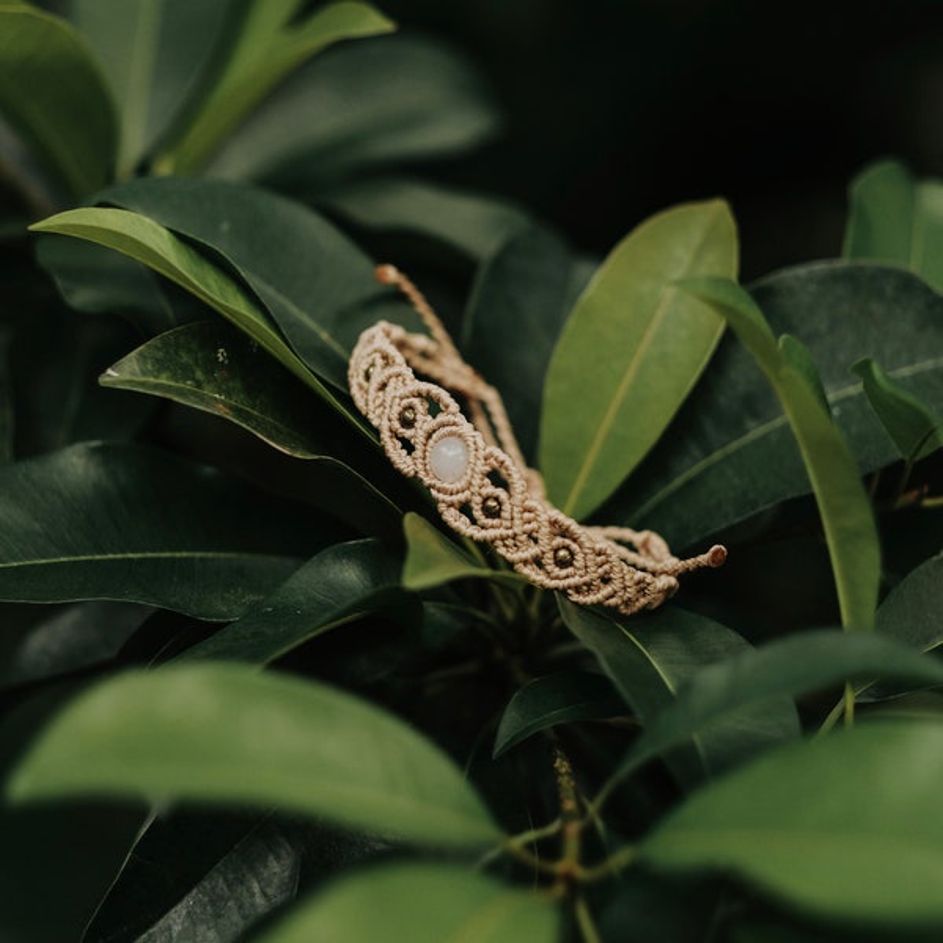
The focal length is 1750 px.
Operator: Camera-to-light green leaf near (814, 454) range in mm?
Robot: 330 millimeters
